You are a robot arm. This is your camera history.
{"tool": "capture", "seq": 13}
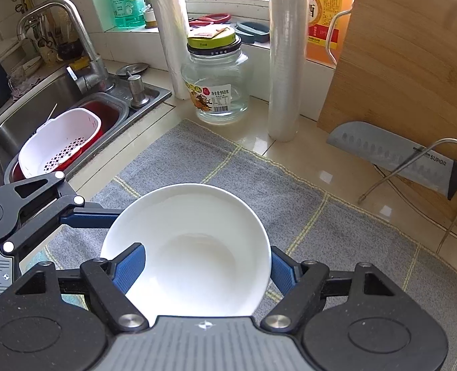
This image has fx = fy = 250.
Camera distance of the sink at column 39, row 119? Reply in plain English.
Approximately 68.0 centimeters.
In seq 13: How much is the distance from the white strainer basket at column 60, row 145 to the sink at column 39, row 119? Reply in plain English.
It comes to 35.3 centimeters.
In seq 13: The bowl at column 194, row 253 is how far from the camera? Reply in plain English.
Estimated at 14.5 centimeters.
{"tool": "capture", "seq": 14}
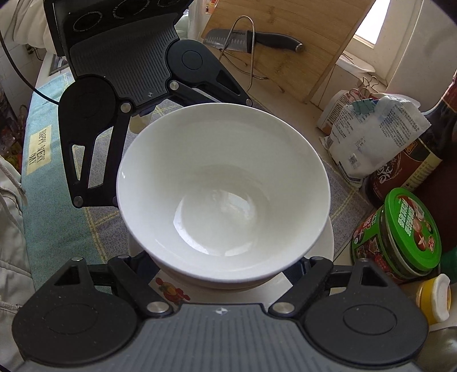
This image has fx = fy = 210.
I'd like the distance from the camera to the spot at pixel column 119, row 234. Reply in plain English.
Depth: 19.5 centimeters.
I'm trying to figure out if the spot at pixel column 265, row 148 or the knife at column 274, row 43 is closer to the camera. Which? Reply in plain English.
Should be the spot at pixel column 265, row 148.
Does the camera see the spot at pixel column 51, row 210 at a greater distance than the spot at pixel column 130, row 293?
Yes
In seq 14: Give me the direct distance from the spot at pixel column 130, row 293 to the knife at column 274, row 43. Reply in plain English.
roughly 36.8 centimeters
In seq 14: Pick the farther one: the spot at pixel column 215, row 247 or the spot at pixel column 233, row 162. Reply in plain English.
Looks like the spot at pixel column 233, row 162.
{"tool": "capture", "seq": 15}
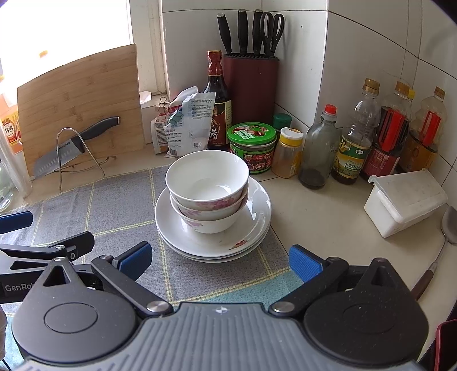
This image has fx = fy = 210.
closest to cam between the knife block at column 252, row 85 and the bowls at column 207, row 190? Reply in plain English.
The closer one is the bowls.
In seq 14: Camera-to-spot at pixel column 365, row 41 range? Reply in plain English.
Roughly 30.0 centimeters.
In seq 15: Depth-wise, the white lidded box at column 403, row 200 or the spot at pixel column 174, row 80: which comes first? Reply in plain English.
The white lidded box at column 403, row 200 is in front.
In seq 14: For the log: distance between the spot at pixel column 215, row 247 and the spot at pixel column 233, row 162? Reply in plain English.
5.8 centimeters or so.
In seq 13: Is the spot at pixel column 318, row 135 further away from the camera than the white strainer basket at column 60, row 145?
No
